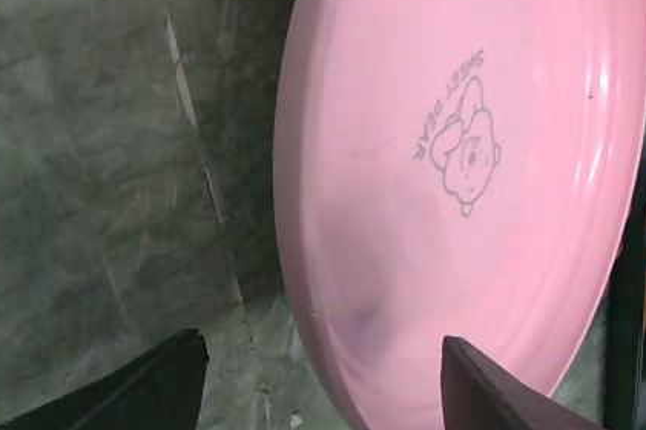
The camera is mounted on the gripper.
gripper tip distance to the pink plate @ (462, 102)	9 cm
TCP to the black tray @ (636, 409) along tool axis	8 cm
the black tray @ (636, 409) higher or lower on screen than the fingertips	lower
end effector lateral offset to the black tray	18 cm right
